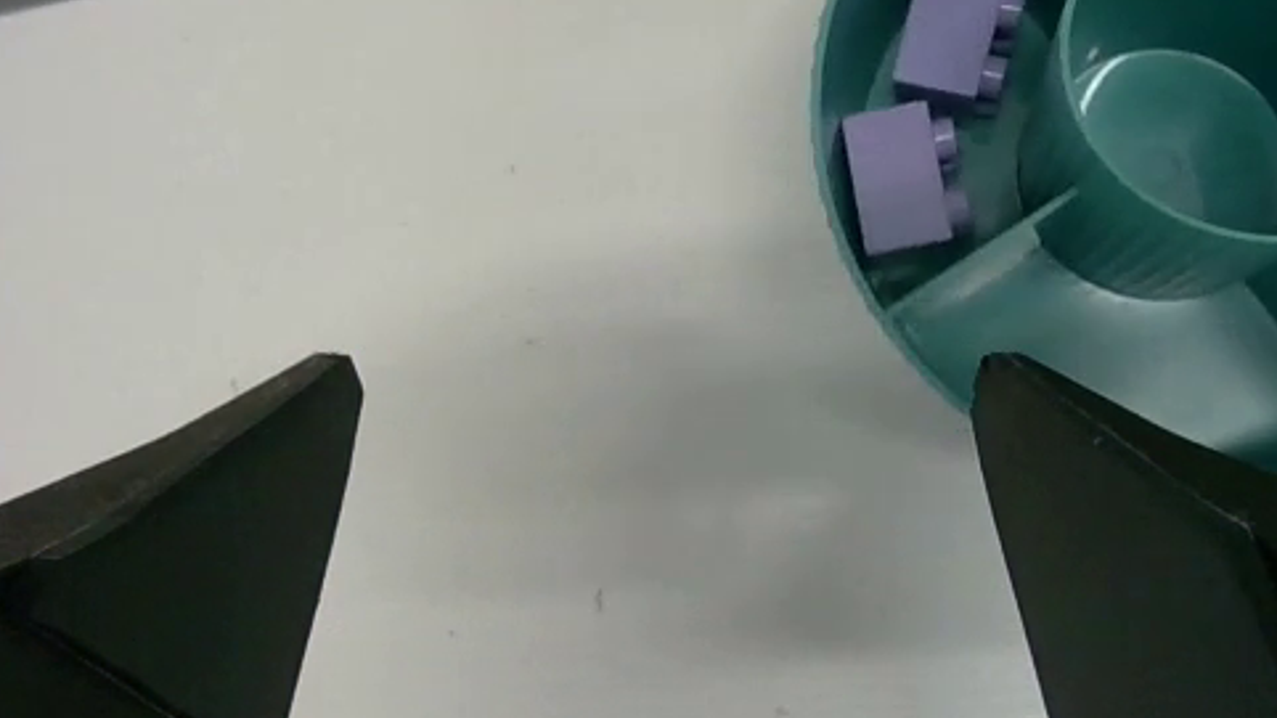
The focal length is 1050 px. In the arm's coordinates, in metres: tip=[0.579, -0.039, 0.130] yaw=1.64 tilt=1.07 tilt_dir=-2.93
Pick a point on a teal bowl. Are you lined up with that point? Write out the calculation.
Teal bowl: pixel (1230, 189)
Where the gripper would land, going straight down: (799, 405)
Error right in the picture ~ 0.108 m
Error up in the picture ~ 0.048 m
Picture right, in the arm's axes = (cos(yaw), sin(yaw)) = (cos(1.64), sin(1.64)) = (-0.069, 0.998)
Picture up, in the arm's axes = (-sin(yaw), cos(yaw)) = (-0.998, -0.069)
Move = error right * picture right + error up * picture up = 0.108 * (-0.069, 0.998) + 0.048 * (-0.998, -0.069) = (-0.055, 0.104) m
New position = tip + move = (0.579, -0.039) + (-0.055, 0.104) = (0.524, 0.065) m
Length of the move = sqrt((-0.055)**2 + 0.104**2) = 0.118 m
Lined up (within 0.02 m)? 0.118 >= 0.02, so no
